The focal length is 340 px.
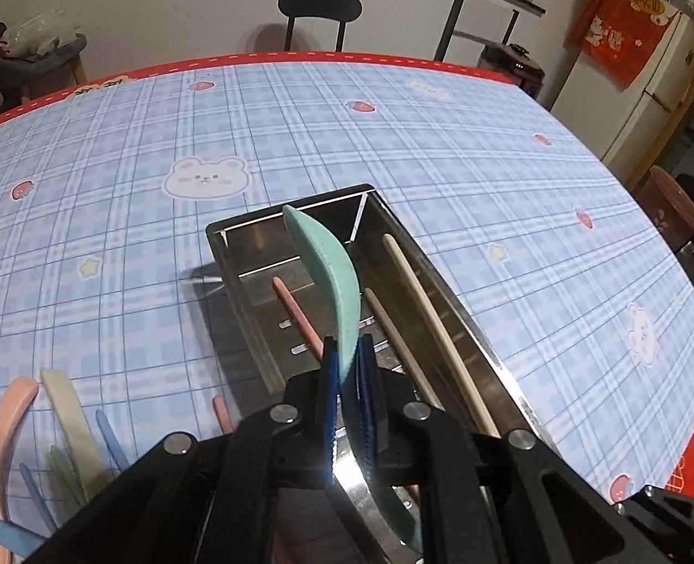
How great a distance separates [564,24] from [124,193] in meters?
2.037

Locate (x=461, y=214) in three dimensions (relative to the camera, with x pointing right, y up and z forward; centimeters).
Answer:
(9.1, 5.3, 25.5)

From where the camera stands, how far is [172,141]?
0.246 m

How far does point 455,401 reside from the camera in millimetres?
164

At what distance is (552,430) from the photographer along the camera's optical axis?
166mm

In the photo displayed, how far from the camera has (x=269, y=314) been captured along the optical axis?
0.586 feet

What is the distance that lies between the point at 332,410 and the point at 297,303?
10.7 cm

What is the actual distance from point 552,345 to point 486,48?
1306 mm

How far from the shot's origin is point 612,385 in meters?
0.189

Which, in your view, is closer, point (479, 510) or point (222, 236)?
point (479, 510)

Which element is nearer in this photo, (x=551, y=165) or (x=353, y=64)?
(x=551, y=165)

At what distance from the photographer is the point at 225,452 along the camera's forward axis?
0.068 meters

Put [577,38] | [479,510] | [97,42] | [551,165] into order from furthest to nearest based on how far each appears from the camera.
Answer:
[577,38], [97,42], [551,165], [479,510]

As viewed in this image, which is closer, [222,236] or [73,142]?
[222,236]

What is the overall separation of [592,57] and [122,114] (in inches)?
74.60

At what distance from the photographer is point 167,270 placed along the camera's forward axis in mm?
181

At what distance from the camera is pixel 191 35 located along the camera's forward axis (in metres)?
0.793

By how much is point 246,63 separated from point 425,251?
34.0 centimetres

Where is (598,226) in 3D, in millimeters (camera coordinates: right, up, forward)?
(278, 57, 297)

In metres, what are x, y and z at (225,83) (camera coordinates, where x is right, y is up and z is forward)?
(-0.136, 0.220, 0.316)

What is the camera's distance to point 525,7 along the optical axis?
100.6 centimetres

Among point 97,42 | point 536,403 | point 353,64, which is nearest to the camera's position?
point 536,403

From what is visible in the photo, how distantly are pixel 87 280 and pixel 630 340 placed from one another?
0.415 m
